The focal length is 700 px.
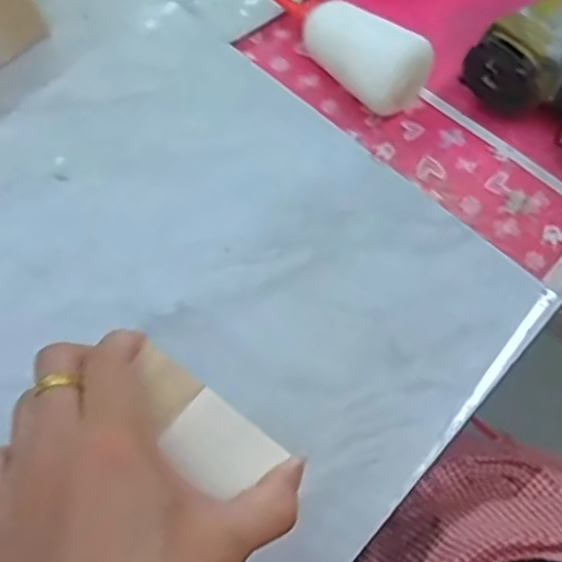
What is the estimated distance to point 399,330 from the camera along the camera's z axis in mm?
471

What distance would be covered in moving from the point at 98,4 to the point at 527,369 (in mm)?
623

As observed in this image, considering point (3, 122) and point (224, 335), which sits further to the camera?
point (3, 122)

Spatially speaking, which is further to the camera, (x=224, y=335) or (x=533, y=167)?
(x=533, y=167)

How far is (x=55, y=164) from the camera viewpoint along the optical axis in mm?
508

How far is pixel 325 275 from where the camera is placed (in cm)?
48.4

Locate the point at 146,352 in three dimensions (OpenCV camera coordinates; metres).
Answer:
(-0.062, 0.032, 0.321)

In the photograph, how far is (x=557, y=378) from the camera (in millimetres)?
842

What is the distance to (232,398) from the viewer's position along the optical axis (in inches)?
17.30

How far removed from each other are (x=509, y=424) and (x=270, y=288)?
46.3cm

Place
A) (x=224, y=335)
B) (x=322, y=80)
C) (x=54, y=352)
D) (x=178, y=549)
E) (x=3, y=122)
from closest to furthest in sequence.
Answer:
(x=178, y=549) < (x=54, y=352) < (x=224, y=335) < (x=3, y=122) < (x=322, y=80)

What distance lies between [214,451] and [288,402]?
0.446ft

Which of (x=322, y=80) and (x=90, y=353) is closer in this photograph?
(x=90, y=353)

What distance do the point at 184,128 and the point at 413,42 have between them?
0.187 metres

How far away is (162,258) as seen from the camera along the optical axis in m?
0.483

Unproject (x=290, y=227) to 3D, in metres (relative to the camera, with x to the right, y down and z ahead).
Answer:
(0.007, -0.039, 0.497)

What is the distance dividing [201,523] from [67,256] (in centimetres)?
25.7

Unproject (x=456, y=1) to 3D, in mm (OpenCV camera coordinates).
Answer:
(157, -250, 608)

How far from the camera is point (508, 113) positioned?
1.797 feet

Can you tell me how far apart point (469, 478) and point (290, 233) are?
0.214m

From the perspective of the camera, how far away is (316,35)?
0.544m

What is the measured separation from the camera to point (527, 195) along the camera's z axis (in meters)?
0.524

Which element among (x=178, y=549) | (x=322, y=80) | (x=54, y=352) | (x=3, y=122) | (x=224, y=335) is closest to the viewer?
(x=178, y=549)
